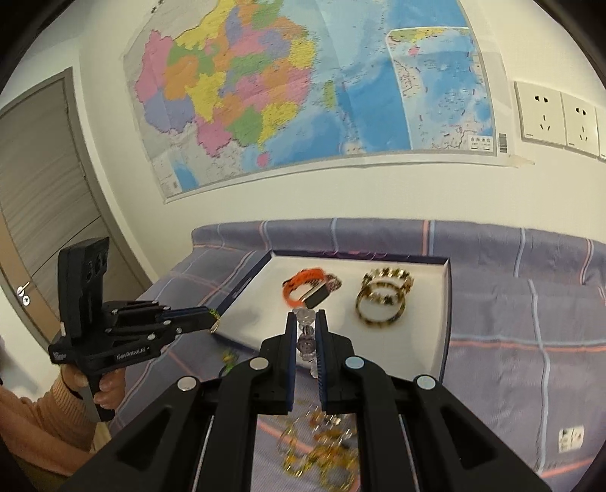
What depth does the camera see point (x=419, y=168) at (m)? A rough figure will do. Reply in plain English.
0.30 m or so.
hey which is further back, point (x=118, y=356) or point (x=410, y=305)
Reply in plain English.
That's point (x=410, y=305).
Point (x=215, y=173) closer than 0.2 m to the lens?
no
What depth does the camera see point (x=166, y=186) at (m)? A rough figure will do. Reply in plain English.
Estimated at 0.66 m.
Is point (x=384, y=380) nearer the camera than point (x=350, y=104) is?
yes
